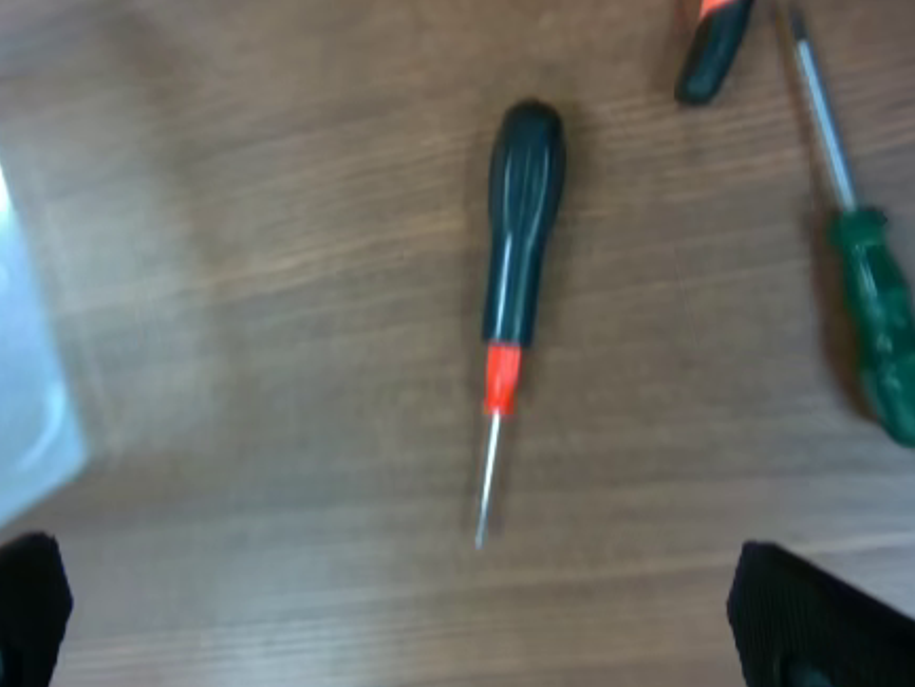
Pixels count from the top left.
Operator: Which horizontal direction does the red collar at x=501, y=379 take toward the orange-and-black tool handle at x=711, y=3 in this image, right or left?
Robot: Right
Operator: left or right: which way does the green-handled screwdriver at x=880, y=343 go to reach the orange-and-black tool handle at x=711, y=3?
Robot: Left
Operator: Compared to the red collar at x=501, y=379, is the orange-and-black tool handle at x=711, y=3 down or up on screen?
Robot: Up
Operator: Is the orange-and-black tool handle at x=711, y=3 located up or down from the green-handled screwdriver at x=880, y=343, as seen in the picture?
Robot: Up
